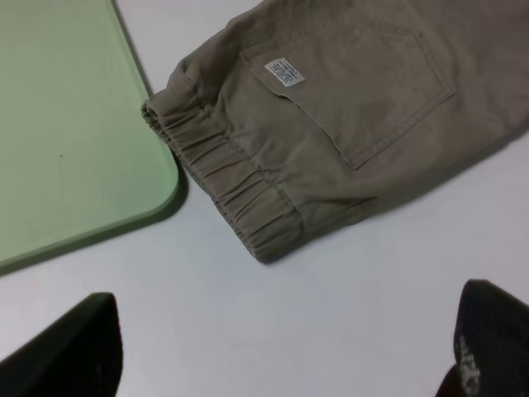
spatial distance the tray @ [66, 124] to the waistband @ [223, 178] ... 15.8 centimeters
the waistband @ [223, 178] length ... 16.3 centimeters
